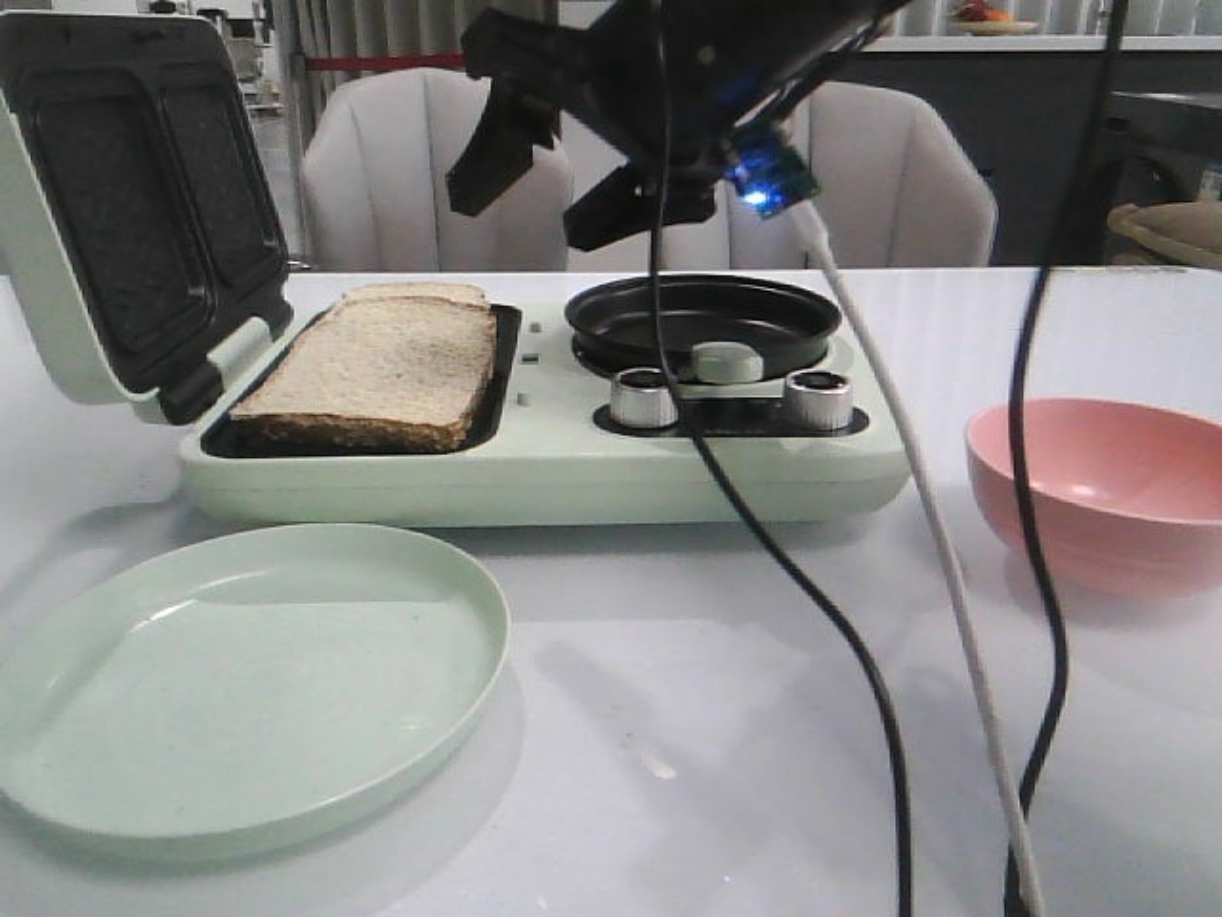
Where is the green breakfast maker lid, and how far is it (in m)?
(140, 201), 0.466 m
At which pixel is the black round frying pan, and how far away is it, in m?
(665, 318), 0.640 m
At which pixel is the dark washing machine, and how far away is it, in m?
(1098, 178), 0.255 m
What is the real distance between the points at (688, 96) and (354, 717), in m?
0.262
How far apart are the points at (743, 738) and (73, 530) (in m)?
0.363
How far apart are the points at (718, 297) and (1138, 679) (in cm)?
35.8
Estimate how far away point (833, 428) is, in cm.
44.3
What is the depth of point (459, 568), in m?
0.411
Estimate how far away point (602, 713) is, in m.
0.356
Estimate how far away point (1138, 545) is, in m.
0.368
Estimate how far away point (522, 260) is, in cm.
179.4
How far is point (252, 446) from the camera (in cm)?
43.7
